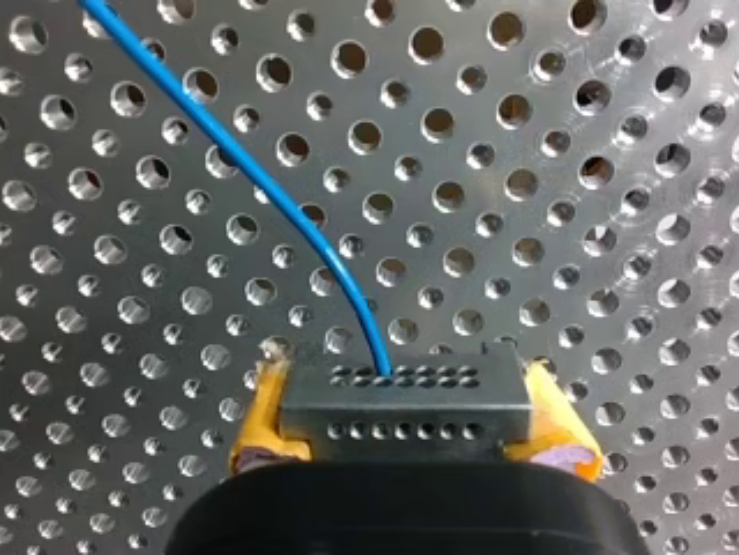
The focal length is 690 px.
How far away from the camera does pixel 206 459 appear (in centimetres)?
23.8

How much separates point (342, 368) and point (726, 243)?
131 mm

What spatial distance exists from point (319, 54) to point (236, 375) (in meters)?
0.102

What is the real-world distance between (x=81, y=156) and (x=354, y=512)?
15.4 cm

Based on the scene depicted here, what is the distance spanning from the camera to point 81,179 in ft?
0.666

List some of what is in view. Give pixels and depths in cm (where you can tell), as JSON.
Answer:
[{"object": "grey connector", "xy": [405, 391], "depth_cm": 11.5}, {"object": "blue cable", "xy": [257, 179]}]

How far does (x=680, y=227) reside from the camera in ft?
0.645

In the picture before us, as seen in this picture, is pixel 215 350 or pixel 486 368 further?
pixel 215 350

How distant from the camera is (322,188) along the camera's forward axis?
7.70 inches

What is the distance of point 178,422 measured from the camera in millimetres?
233

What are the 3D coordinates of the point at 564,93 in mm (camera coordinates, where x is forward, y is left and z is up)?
(181, -51, 48)

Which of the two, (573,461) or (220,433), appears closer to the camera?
(573,461)

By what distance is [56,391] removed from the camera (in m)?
0.230

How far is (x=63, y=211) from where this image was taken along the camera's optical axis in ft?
0.668

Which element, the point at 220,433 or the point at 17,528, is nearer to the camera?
the point at 220,433

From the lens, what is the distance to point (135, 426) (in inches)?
9.20

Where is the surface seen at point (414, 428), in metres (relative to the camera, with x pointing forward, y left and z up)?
(0.113, -0.007, -0.025)

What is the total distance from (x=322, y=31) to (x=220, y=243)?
0.218 ft
